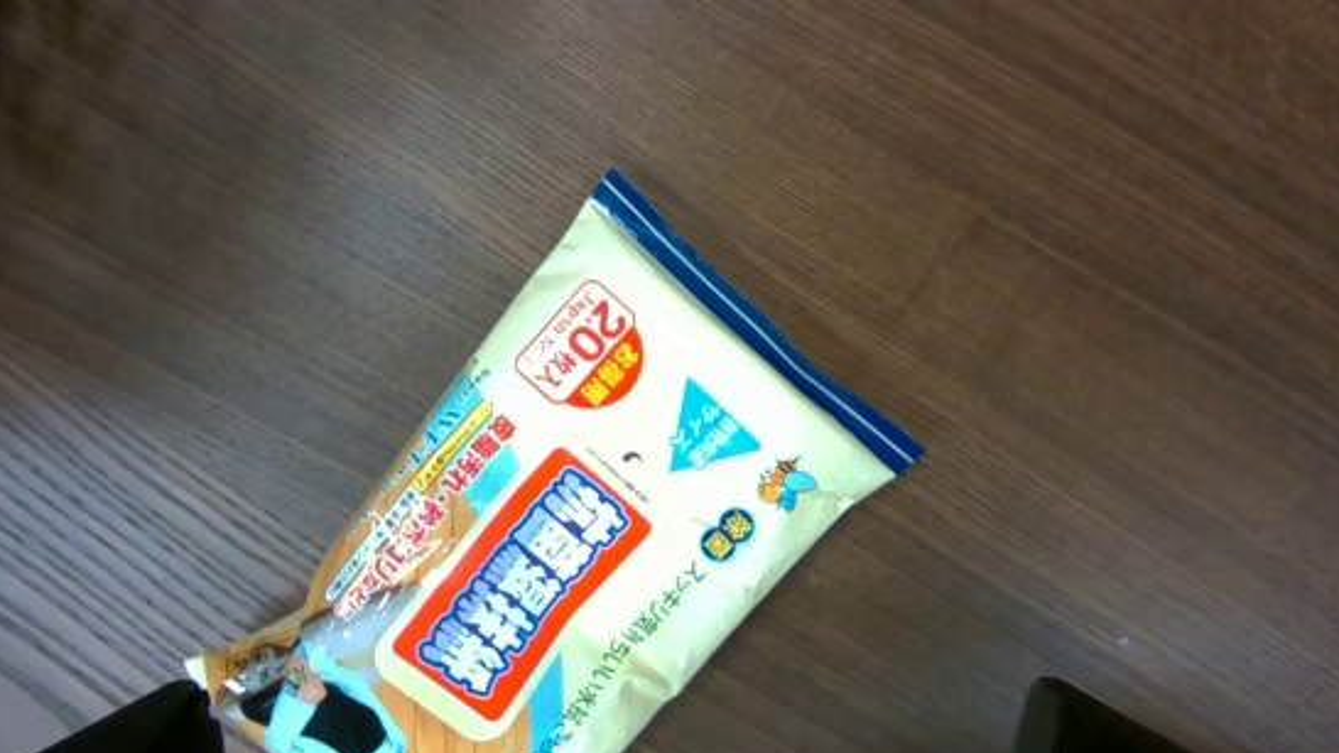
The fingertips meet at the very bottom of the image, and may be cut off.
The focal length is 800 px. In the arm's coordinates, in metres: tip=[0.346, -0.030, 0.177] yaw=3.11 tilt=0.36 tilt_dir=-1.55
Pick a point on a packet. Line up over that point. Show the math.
Packet: at (643, 454)
Going straight down, the gripper lands at: (621, 500)
Gap right in the picture ≈ 0.007 m
Gap up in the picture ≈ 0.015 m
Picture right, in the arm's axes = (cos(yaw), sin(yaw)) = (cos(3.11), sin(3.11)) = (-1.000, 0.032)
Picture up, in the arm's axes = (-sin(yaw), cos(yaw)) = (-0.032, -1.000)
Move = gap right × picture right + gap up × picture up = 0.007 × (-1.000, 0.032) + 0.015 × (-0.032, -1.000) = (-0.007, -0.015) m
Goal = tip + move = (0.346, -0.030) + (-0.007, -0.015) = (0.339, -0.045) m
Distance to move = √((-0.007)² + (-0.015)²) = 0.017 m
Lined up before moving (within 0.02 m)? 0.017 < 0.02, so yes
